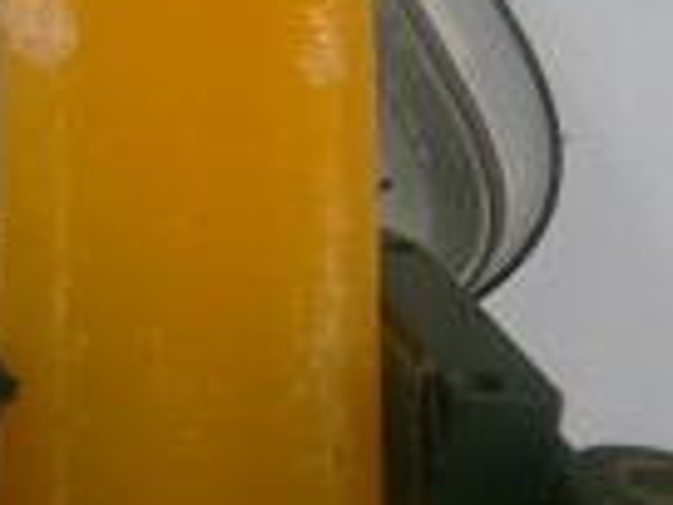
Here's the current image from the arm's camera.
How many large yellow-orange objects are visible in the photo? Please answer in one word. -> One
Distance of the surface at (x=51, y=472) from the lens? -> 3.1 inches
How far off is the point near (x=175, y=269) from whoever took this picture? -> 3.2 inches
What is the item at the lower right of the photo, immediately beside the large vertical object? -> It appears to be a dark, angular mechanical part with holes in it.
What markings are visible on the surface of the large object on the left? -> It has pale, whitish scuffs and small specks on its surface.
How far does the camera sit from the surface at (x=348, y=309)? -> 3.4 inches
